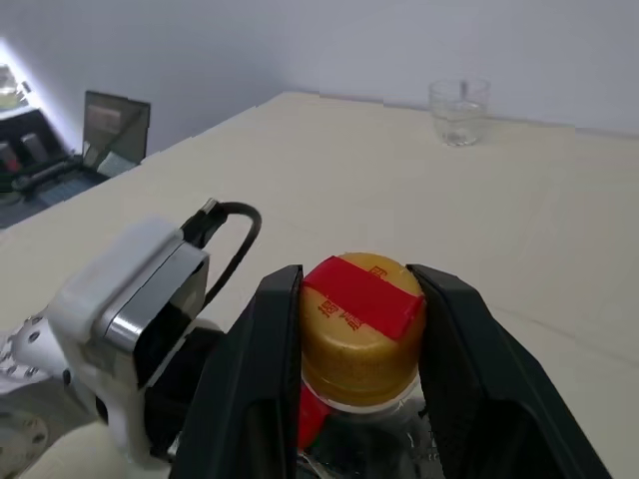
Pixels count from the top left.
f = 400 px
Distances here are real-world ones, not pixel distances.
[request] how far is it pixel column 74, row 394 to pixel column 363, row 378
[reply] ~17.3 cm
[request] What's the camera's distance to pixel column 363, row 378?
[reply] ~7.9 cm
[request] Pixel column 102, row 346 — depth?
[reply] ~11.8 cm
